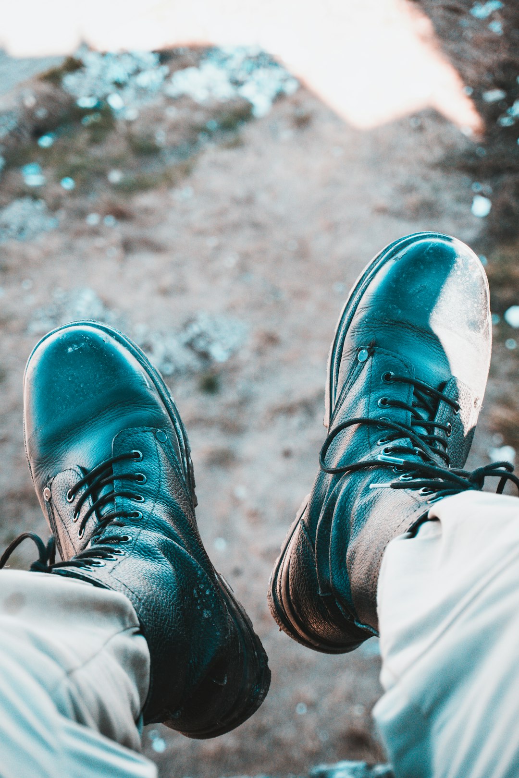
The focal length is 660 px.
1. What is the longest dimension of the black leather boot at (136, 521)? No need to be exact.
Approx. 28 centimeters.
2. How wide is the black leather boot at (136, 521), so I know how far to open the claw? No need to be exact.
Approx. 13 centimeters.
